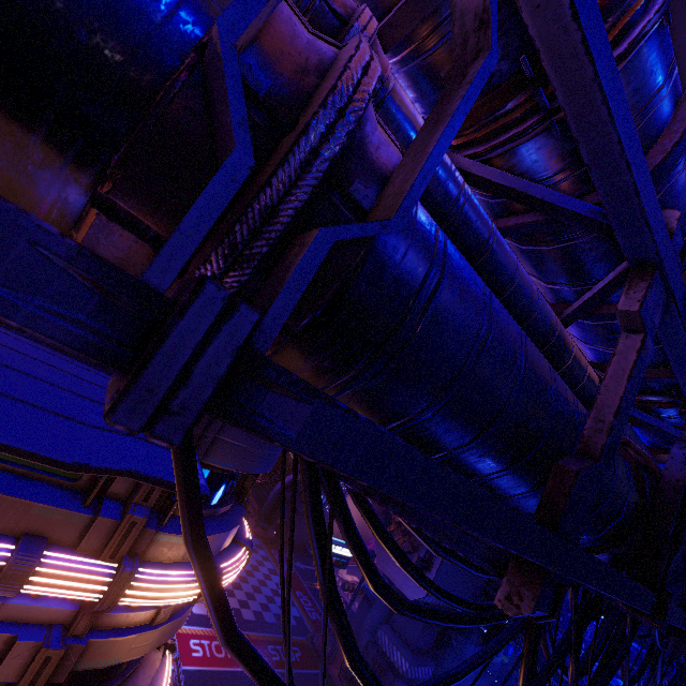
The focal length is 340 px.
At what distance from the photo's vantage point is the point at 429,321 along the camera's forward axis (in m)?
1.62

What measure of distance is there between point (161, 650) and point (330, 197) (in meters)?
14.9

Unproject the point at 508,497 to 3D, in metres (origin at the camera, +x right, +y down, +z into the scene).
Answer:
(1.30, 1.21, 2.68)

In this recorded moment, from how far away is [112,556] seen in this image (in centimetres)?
700

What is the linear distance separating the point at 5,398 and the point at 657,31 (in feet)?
20.4

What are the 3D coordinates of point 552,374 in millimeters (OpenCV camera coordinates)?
(1517, 229, 2482)

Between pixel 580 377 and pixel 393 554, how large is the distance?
9.89 ft

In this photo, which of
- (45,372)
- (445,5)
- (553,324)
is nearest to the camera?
(445,5)

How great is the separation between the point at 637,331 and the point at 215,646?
26.0 m

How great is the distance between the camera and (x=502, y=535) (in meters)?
1.66

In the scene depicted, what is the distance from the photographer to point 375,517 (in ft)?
9.57

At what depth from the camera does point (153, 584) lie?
7.25 m

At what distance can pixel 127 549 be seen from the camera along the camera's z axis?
7.09m

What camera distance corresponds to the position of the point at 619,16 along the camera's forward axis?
83.0 inches

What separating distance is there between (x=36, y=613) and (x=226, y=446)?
183 inches

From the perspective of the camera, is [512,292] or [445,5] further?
[512,292]

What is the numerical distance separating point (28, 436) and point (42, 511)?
5144 millimetres

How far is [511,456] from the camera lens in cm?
228

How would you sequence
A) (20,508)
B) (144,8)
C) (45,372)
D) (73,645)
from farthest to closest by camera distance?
(73,645), (20,508), (45,372), (144,8)

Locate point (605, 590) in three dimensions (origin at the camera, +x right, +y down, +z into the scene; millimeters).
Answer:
(1918, 1808, 2510)

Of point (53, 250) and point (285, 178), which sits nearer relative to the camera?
point (53, 250)

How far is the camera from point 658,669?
8391 millimetres

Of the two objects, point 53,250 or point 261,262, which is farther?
point 261,262
